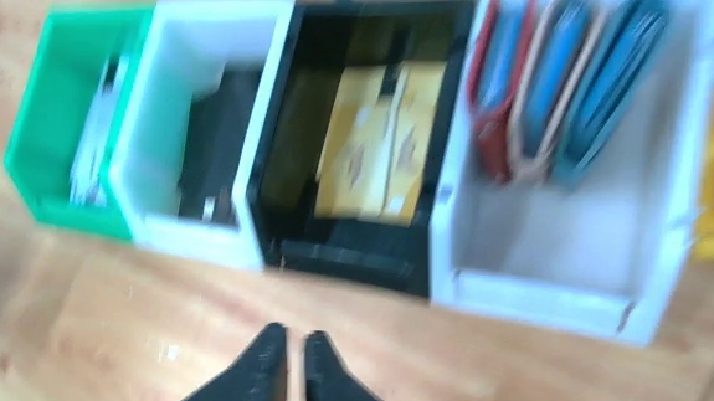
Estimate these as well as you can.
the card holder at (x=637, y=24) sideways distance from gripper (millimetres; positive means right) = 150
remaining TCP advance to the card holder at (x=637, y=24) (millimetres) = 157
